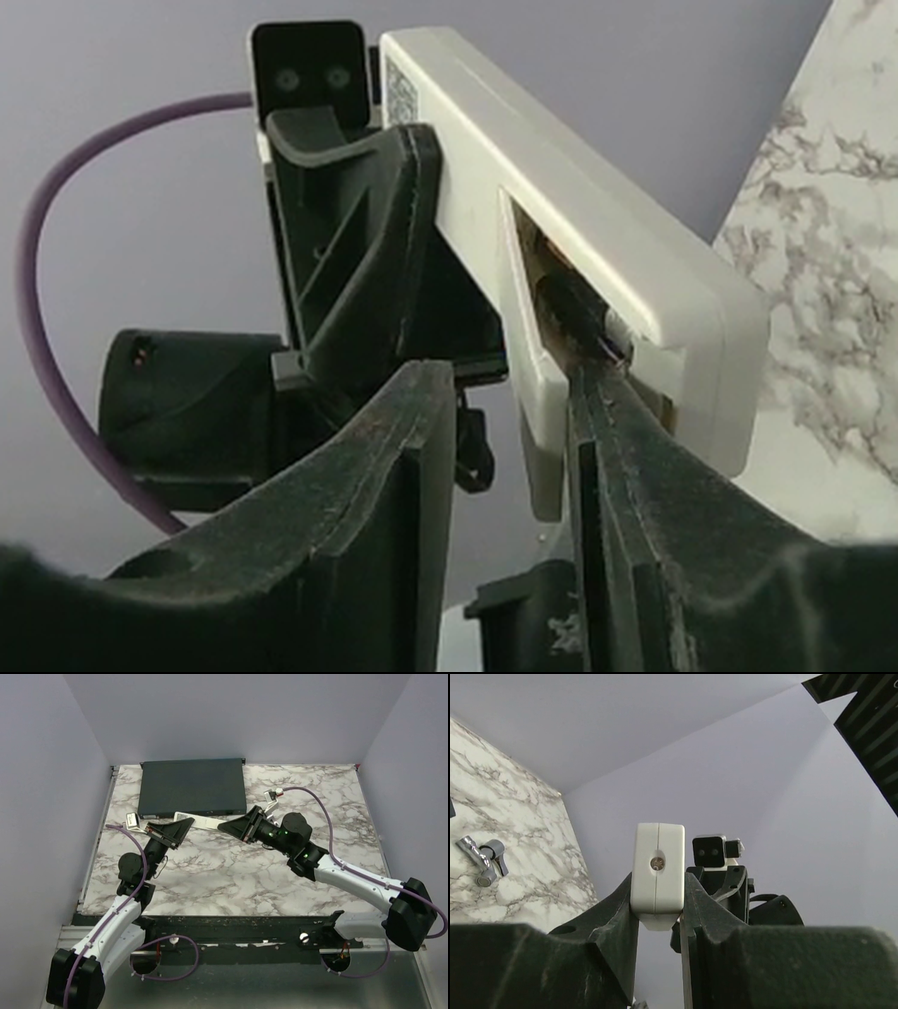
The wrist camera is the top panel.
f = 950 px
The gap between the jaw tips and the remote near (609, 233) is about three centimetres.
Depth-wise, along the approach, the dark battery near (577, 317) lies in front of the fingers by one centimetre.
Relative to the jaws, the side-to-side position of the dark battery near (577, 317) is one centimetre to the right.
